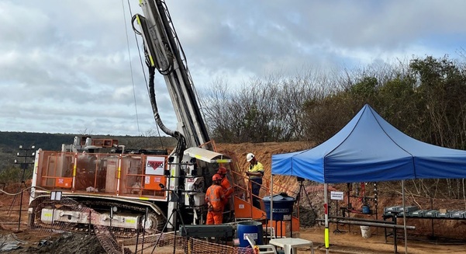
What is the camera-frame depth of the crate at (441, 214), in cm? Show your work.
Edges: (435, 213), (449, 213)
Real size parallel to the image plane ≈ 35.6 cm
Size in pixels = 449 − 435 = 14 px
Focal length ≈ 400 px
Distance from the camera = focal length × real size / size in pixels = 400 × 35.6 / 14 = 1017.1 cm
